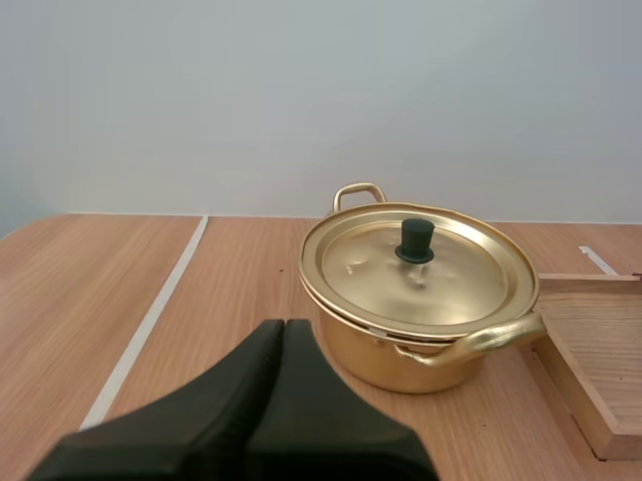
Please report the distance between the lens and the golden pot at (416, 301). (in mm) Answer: Somewhere near 245 mm.
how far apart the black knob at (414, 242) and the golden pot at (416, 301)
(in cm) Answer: The distance is about 4.5 cm.
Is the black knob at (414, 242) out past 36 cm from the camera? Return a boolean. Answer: false
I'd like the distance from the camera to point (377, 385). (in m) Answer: I'd say 0.269 m.
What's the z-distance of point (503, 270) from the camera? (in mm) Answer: Point (503, 270) sits about 282 mm away.
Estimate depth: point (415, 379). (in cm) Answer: 25.2 cm, roughly.
